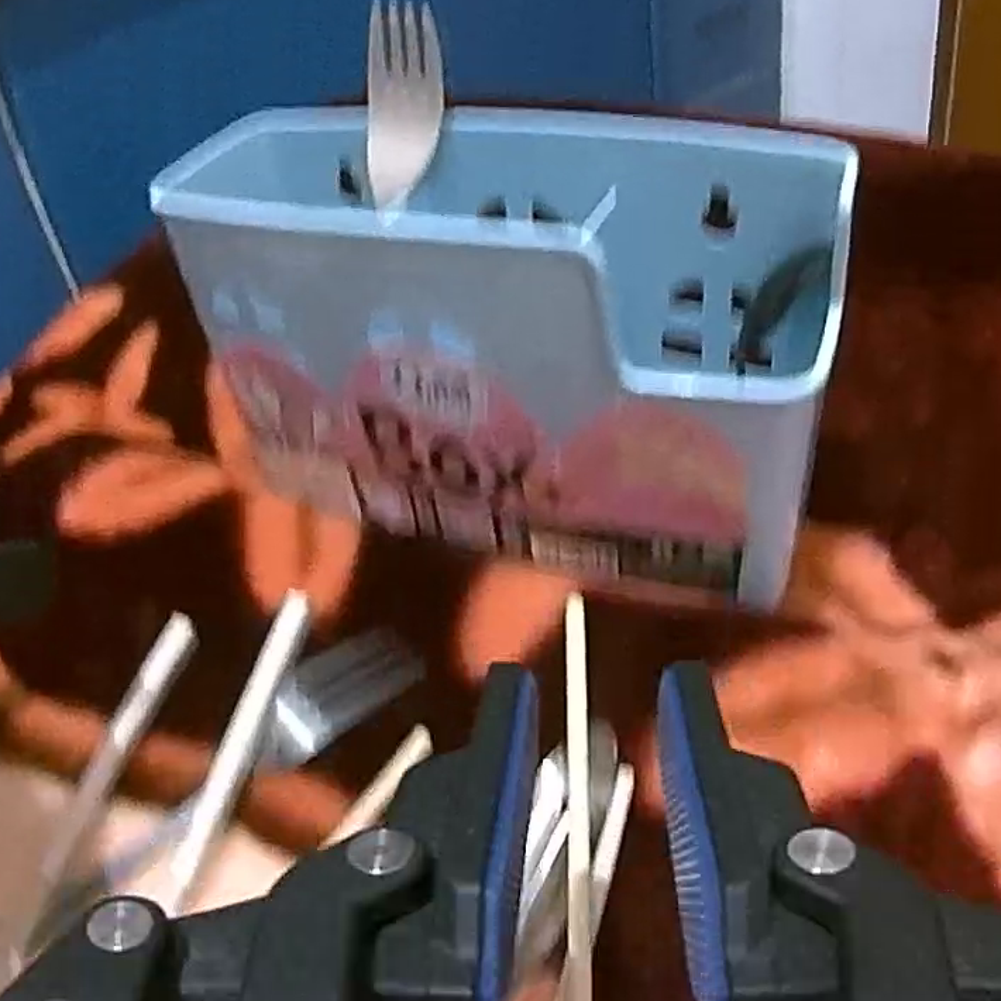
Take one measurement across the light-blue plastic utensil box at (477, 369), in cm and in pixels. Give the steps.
Physical span: about 13.0 cm
Edges: (451, 541), (518, 108)
Apparent span = sqrt((518 - 451)^2 + (541 - 108)^2) = 438 px
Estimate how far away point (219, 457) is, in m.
0.328
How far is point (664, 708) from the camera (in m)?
0.119
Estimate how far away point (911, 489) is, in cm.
27.1
